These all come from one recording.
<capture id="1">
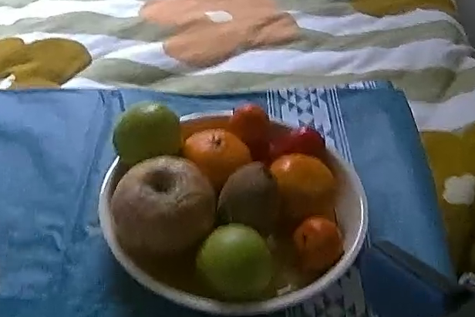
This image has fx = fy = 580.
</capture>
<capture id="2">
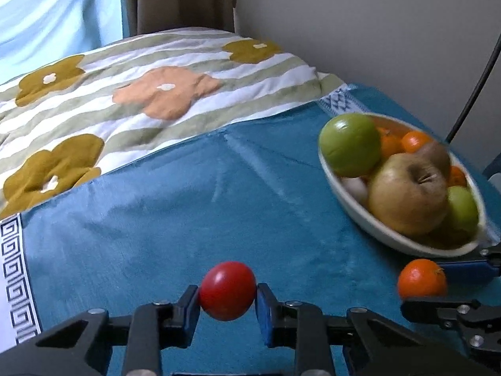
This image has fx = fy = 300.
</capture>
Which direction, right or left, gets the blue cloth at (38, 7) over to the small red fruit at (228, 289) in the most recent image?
Right
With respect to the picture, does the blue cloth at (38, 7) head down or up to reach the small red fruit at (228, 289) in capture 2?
Down
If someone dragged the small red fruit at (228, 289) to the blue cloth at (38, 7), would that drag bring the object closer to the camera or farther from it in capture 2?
Farther
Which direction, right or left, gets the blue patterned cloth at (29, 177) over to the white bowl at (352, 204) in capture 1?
Right
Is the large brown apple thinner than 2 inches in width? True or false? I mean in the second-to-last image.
False
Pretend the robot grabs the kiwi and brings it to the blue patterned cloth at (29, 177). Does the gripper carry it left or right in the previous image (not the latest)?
Left
